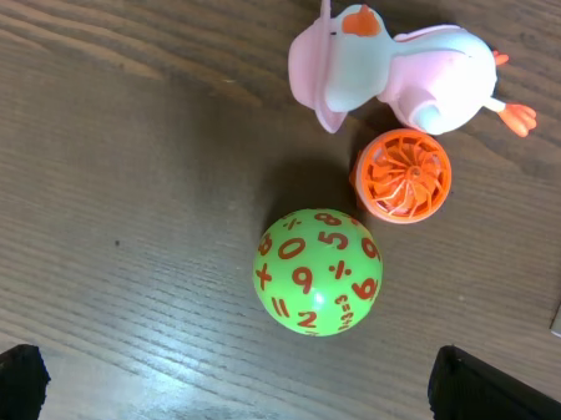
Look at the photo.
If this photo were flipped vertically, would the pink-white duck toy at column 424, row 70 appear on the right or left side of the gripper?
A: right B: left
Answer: A
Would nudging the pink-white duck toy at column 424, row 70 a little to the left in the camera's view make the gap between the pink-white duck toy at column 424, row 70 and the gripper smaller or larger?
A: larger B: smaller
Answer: B
